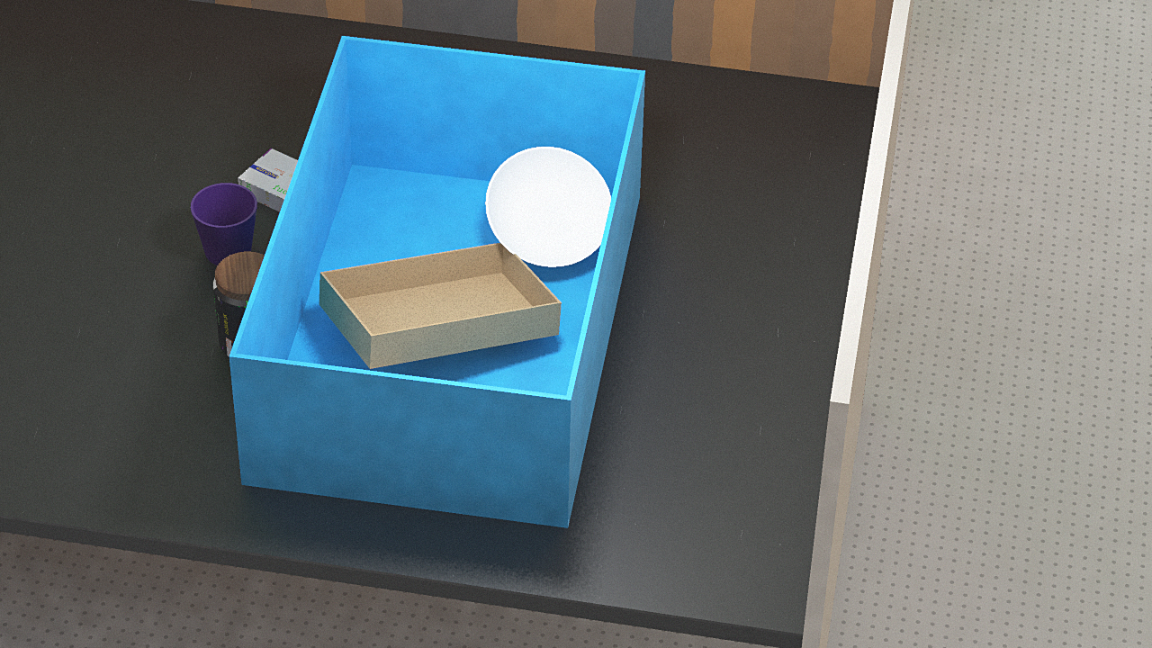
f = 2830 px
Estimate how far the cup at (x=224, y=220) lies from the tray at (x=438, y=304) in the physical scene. 0.33 m
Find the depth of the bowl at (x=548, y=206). 3.71 m
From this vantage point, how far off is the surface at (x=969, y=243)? 4.71 m
